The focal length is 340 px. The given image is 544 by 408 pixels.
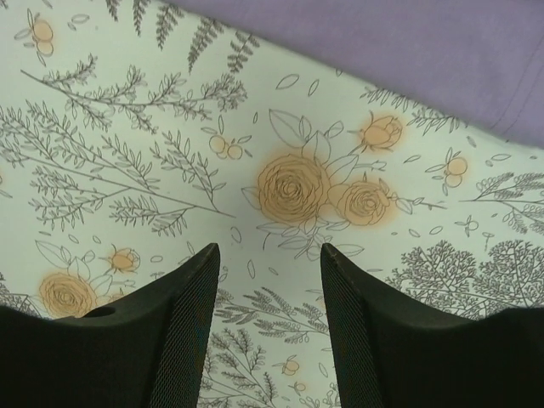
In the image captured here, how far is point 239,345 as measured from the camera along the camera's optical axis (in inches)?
9.02

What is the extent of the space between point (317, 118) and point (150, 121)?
3.57 inches

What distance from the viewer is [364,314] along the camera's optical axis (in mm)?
77

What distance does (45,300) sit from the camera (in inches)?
9.02

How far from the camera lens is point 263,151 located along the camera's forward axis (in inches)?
7.18

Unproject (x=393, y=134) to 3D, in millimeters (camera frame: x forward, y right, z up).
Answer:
(174, 64, 38)

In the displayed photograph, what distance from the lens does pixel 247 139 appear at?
181mm

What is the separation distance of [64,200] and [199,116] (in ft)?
0.332

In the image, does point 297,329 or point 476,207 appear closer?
point 476,207

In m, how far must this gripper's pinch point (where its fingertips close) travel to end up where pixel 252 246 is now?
0.054

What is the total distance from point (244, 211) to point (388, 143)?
3.46 inches

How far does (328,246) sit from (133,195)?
0.399ft

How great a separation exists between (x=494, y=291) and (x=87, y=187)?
0.828ft

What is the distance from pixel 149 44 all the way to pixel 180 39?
0.66 inches

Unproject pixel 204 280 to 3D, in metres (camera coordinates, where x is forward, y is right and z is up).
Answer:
(0.114, -0.023, -0.025)

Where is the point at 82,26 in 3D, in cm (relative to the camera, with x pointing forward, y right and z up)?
(16.8, -9.7, 9.2)

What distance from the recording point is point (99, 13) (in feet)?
0.542

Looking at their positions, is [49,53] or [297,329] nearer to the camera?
[49,53]

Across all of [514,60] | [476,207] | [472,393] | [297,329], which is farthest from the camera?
[297,329]

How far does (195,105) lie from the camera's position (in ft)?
0.581

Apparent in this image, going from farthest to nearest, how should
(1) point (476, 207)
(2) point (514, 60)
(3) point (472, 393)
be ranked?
1. (1) point (476, 207)
2. (2) point (514, 60)
3. (3) point (472, 393)

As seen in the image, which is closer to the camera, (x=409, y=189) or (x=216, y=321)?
(x=409, y=189)

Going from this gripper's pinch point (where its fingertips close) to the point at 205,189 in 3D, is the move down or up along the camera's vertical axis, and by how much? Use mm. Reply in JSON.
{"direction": "up", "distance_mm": 30}

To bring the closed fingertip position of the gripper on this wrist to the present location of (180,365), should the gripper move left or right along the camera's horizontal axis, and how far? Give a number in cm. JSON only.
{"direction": "left", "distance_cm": 2.3}

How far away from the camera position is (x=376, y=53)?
0.531ft

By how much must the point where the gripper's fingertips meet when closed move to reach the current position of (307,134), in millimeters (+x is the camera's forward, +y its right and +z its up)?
(28, 20, 58)

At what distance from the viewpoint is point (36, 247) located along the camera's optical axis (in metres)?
0.215
